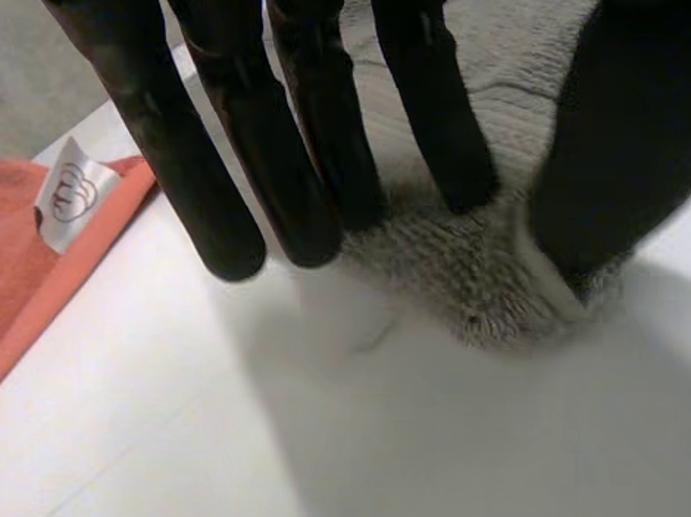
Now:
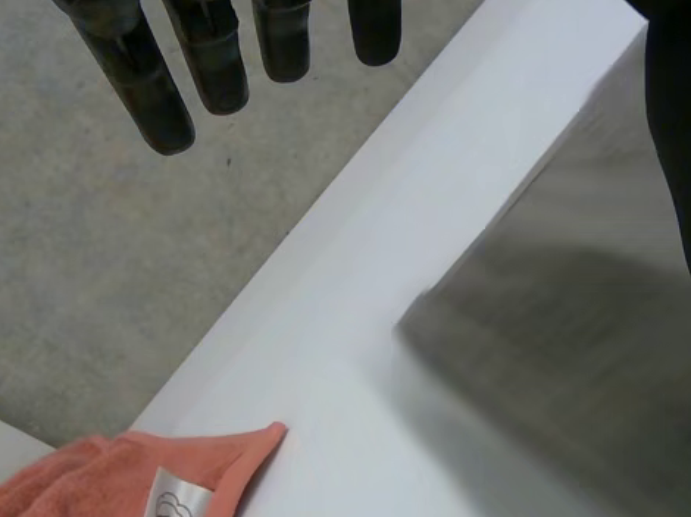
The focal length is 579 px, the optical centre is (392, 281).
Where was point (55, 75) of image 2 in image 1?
out of view
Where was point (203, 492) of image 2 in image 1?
[112, 174]
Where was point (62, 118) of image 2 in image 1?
out of view
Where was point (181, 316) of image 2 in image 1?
[80, 76]
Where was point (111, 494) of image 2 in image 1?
out of view
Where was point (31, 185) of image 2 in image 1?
out of view
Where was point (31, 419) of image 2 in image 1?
out of view
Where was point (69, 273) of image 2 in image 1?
out of view
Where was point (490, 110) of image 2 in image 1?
out of view
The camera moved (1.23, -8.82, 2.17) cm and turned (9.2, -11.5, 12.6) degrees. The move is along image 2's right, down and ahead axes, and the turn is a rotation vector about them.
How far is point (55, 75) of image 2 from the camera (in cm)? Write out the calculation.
Same point in image 1: out of view, so can't triangulate
Depth by eye: about 55.1 cm
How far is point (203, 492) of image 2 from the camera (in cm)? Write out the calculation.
Same point in image 1: (112, 174)
Lens distortion: small
Without the rotation = (112, 174) rotated by (-9.2, 11.5, -12.6) degrees = (240, 318)
Shift in y = 318 - 492 = -174 px
Pixels from centre = 318 - 281 = 37 px
Depth = (focal length * move down - pixels from centre * move ahead) / shift = (579 * (-8.82) - 37 * 2.17) / (-174) = (-5106.78 - 80.29) / (-174) = -5187.07 / (-174) = 29.8 cm
